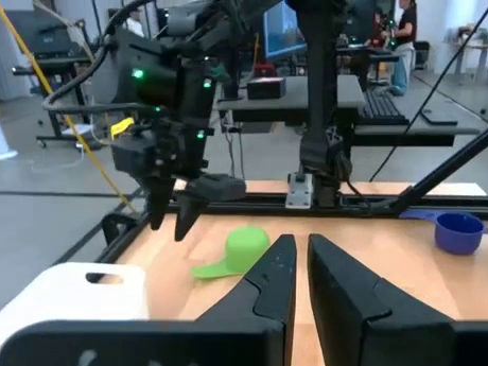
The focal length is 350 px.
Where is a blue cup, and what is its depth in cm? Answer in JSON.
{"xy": [459, 227], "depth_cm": 59.0}
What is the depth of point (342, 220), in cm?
68.8
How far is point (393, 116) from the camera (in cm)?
104.8
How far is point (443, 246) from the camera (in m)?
0.58
